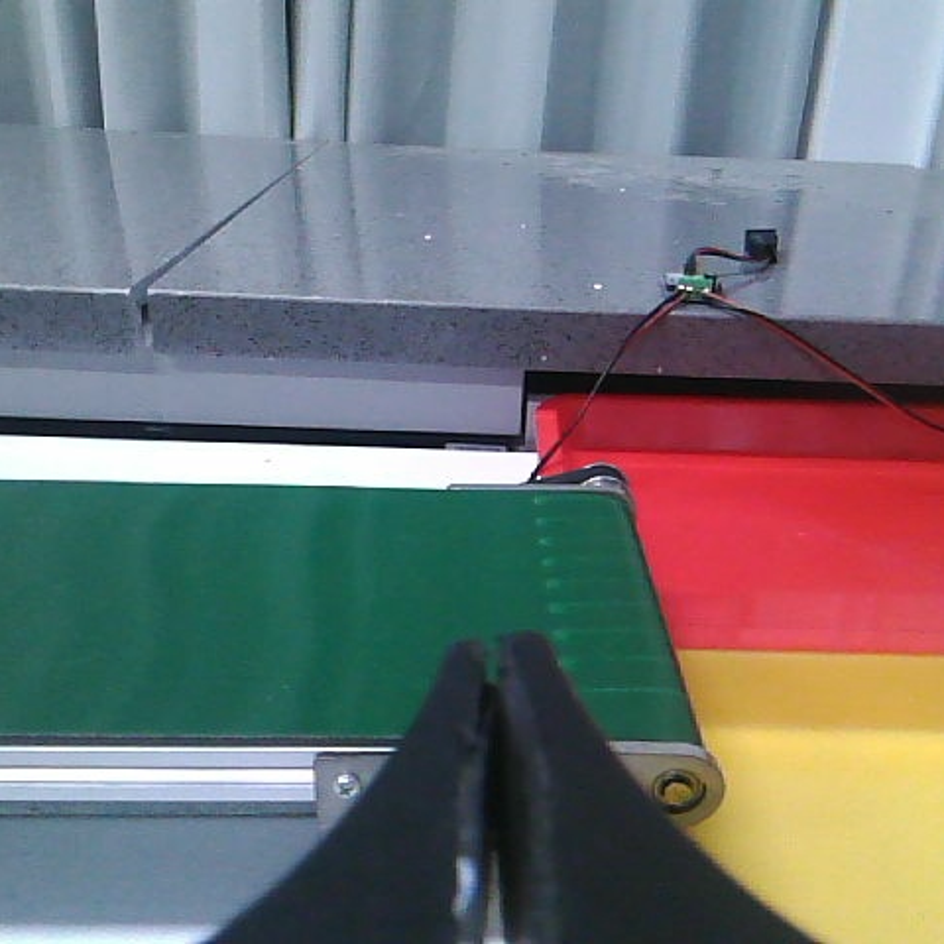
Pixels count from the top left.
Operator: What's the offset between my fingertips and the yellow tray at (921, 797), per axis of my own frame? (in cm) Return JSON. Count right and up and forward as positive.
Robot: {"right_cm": 14.8, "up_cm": -16.8, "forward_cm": 18.6}
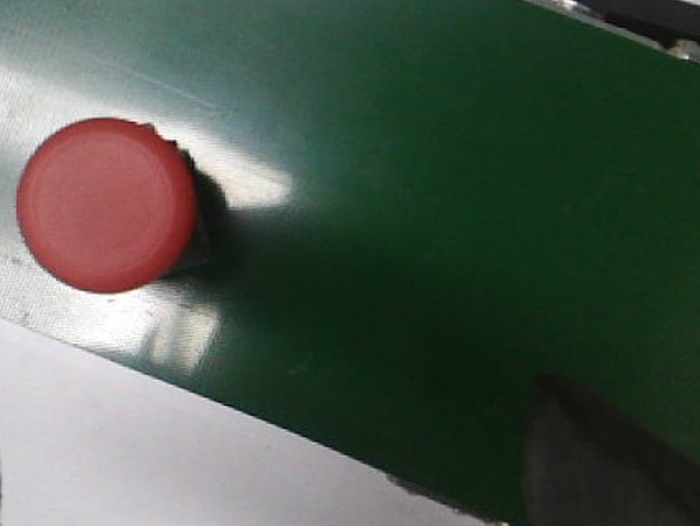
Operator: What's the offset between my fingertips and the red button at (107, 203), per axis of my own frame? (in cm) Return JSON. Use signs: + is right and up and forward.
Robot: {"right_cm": -3.0, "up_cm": 2.4, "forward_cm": 3.4}
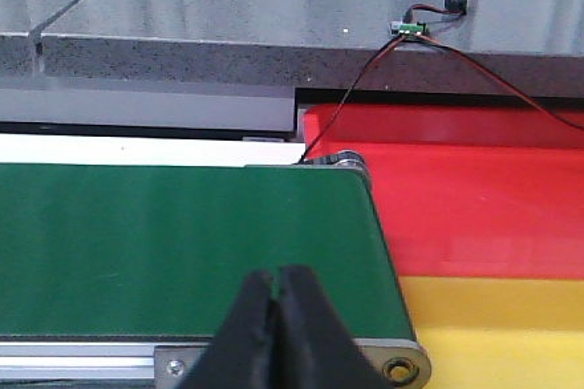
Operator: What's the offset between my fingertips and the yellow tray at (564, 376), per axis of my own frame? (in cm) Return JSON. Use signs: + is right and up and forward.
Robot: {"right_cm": 14.8, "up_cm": -16.7, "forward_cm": 18.5}
